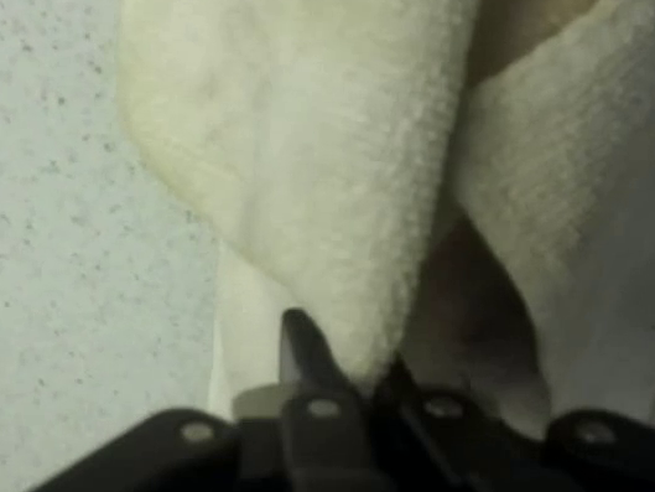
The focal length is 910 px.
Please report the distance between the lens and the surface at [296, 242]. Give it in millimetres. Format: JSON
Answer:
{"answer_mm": 163}
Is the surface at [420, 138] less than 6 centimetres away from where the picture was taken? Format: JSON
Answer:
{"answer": false}
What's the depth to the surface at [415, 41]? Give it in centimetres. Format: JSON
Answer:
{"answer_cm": 14.5}
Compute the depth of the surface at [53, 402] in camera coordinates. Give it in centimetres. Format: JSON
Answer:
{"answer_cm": 33.1}
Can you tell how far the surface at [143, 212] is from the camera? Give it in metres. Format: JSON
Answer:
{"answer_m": 0.269}
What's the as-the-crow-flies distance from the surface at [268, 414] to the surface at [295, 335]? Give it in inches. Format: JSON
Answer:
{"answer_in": 0.9}
